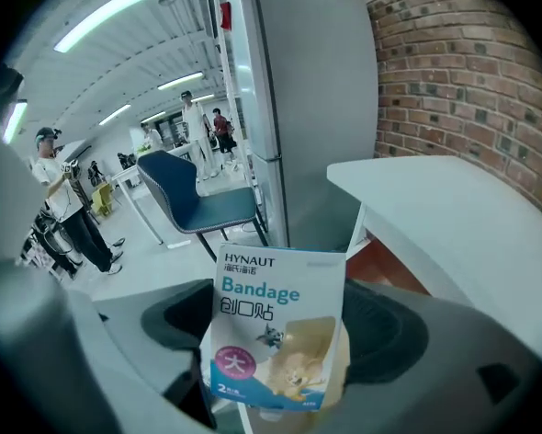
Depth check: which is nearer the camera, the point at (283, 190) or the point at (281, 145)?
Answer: The point at (281, 145)
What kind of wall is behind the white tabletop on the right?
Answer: A brick wall.
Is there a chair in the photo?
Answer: Yes, there is.
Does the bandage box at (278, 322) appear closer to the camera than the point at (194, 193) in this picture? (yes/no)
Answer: Yes
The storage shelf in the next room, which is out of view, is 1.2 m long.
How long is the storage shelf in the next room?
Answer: The storage shelf in the next room is 1.2 m long.
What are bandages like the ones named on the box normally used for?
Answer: They are used to cover and protect small cuts and wounds.
